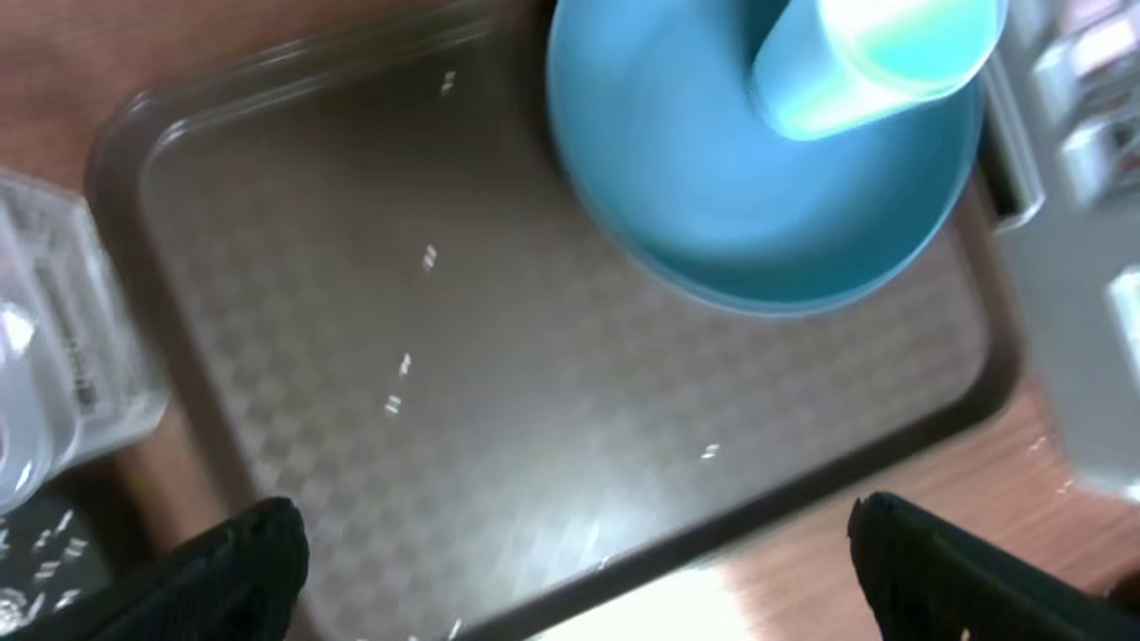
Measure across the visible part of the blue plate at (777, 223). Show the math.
Real size ≈ 19.1 cm
Edge pixels: (547, 68), (936, 231)
Size in pixels = sqrt((936 - 547)^2 + (231 - 68)^2) = 422 px
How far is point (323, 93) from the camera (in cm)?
27.4
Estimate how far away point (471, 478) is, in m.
0.28
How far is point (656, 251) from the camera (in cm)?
28.4
